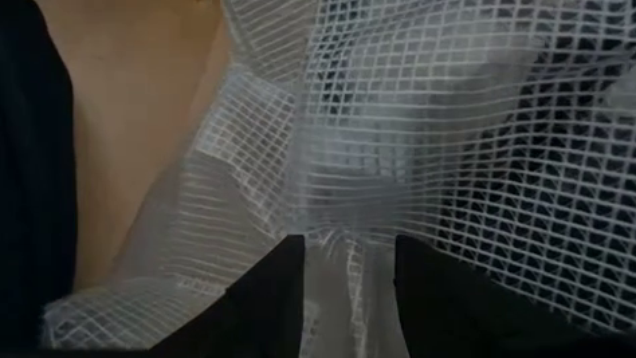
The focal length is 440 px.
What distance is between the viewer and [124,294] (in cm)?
13.4

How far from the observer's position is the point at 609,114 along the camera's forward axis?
90mm

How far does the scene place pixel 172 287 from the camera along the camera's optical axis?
5.40 inches

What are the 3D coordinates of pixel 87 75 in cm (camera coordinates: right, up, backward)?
(-10.6, 4.7, -19.4)

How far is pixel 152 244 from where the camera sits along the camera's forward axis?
0.146 metres

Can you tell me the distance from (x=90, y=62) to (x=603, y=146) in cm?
20.4

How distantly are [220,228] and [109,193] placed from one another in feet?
0.150

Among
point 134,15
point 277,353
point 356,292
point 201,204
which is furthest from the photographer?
point 134,15

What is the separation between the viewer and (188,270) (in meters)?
0.141

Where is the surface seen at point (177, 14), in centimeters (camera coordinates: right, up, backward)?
(-7.6, 8.9, -23.1)

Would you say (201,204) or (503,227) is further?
(201,204)

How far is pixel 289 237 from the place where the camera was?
100 mm

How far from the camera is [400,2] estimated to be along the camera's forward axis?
0.376 ft

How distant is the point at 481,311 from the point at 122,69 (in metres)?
0.190

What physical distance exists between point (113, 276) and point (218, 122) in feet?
0.212

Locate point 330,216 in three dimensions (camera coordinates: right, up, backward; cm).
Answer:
(0.3, -1.1, -12.2)

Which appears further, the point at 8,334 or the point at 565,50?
the point at 8,334

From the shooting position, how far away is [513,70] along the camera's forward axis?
9.8 cm

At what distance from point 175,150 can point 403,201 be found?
0.313 feet

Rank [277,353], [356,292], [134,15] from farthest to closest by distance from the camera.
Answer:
[134,15]
[356,292]
[277,353]

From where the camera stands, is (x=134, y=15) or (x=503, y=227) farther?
(x=134, y=15)

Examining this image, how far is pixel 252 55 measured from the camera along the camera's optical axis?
151 mm

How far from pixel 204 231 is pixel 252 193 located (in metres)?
0.021
